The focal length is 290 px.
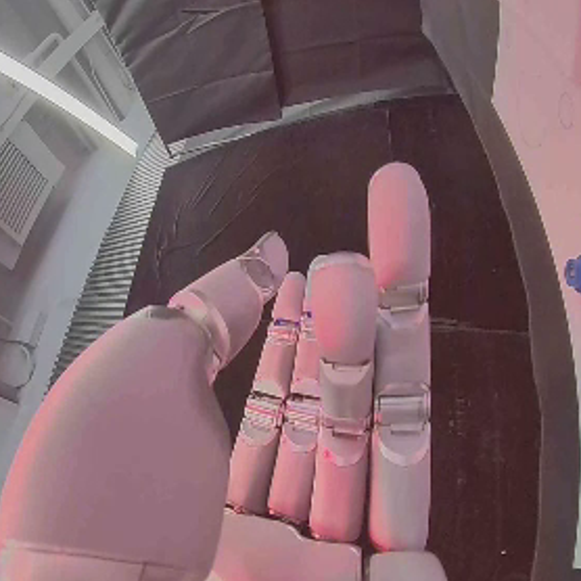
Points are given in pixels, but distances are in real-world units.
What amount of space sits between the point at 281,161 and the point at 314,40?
0.417m

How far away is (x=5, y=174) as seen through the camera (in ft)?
3.507

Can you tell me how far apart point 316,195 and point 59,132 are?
183.3 cm

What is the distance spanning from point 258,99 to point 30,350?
152.3 cm

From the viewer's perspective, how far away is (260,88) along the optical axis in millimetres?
1113

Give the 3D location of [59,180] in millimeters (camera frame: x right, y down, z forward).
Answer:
(-1510, -686, 1467)

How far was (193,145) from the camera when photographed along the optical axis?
4.344 feet

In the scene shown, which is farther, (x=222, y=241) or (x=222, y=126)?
(x=222, y=126)

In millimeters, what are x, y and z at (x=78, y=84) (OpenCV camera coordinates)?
(-1494, -1373, 1592)

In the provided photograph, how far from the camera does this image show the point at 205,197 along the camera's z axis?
1106 millimetres

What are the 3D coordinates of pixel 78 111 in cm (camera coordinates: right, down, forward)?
(-105.5, -83.5, 114.1)

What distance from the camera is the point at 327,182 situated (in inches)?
38.14

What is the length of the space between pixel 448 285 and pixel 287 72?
34.53 inches

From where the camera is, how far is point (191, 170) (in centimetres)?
122.7

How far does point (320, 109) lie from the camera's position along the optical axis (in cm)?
116.0

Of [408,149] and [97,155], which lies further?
[97,155]

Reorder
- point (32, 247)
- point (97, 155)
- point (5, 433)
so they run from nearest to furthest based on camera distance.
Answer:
1. point (5, 433)
2. point (32, 247)
3. point (97, 155)

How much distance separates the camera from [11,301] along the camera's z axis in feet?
3.680

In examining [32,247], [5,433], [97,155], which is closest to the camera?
[5,433]

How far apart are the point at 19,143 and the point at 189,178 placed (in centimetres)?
121.3

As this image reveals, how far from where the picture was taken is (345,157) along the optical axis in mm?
999

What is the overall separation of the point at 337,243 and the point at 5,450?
1622mm

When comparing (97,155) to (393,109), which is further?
(97,155)
